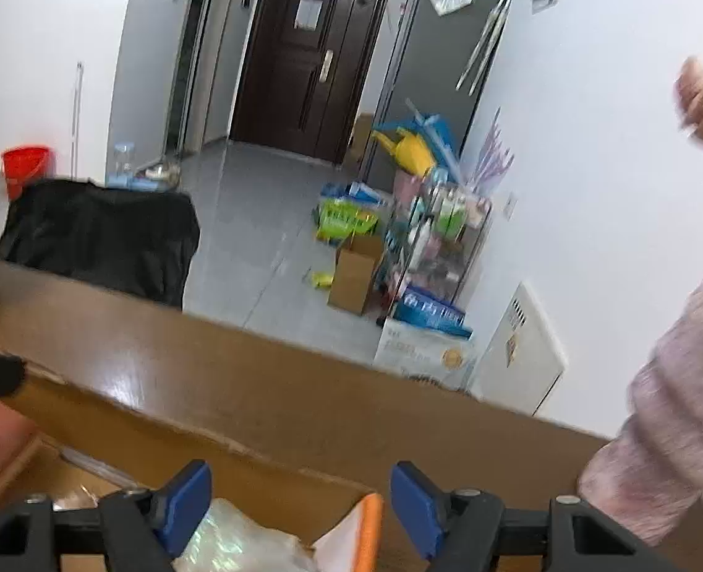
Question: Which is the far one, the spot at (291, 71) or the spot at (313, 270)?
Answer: The spot at (291, 71)

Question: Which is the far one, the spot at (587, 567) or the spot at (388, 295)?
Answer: The spot at (388, 295)

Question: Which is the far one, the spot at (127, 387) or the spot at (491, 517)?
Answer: The spot at (127, 387)

